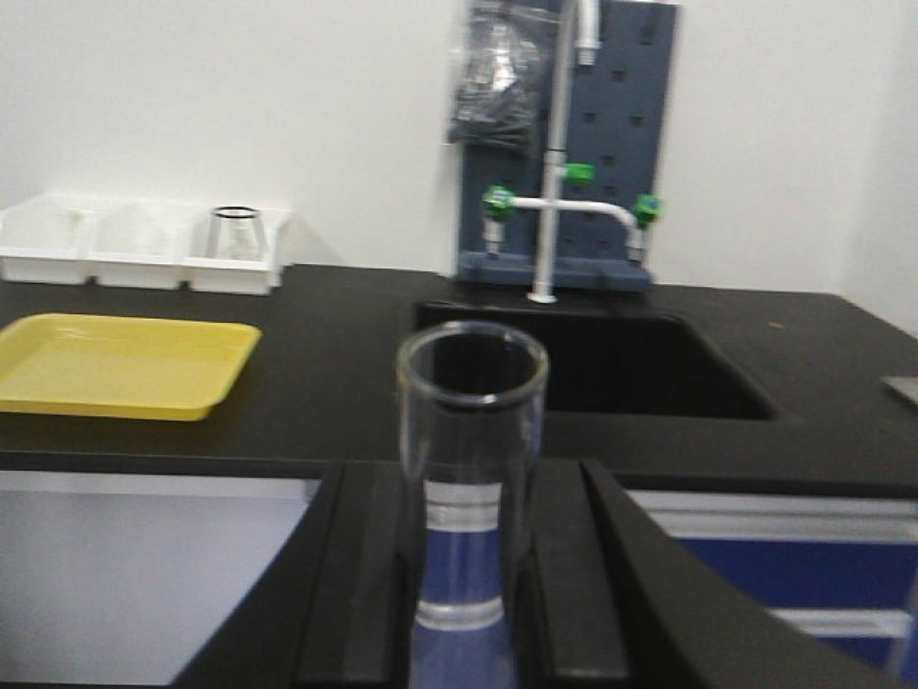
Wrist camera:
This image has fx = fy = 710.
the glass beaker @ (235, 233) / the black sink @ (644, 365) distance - 79.8 centimeters.
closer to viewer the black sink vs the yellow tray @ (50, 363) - The yellow tray.
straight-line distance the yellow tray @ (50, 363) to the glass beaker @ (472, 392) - 100.4 centimeters.
